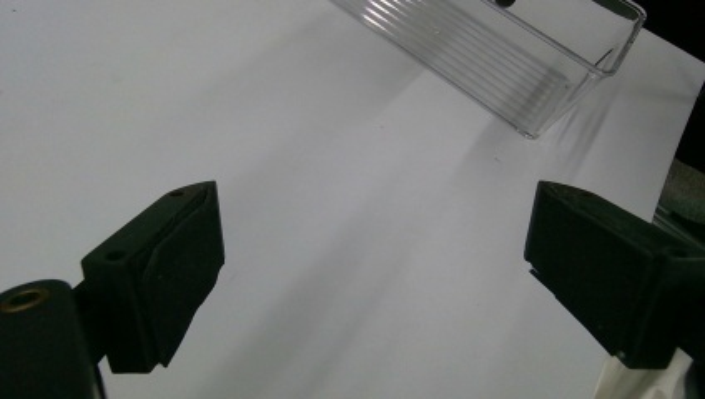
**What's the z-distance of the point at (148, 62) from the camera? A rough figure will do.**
252mm

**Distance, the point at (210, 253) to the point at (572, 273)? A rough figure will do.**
86mm

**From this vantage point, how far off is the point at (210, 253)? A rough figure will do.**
88mm

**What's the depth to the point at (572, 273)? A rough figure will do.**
83mm

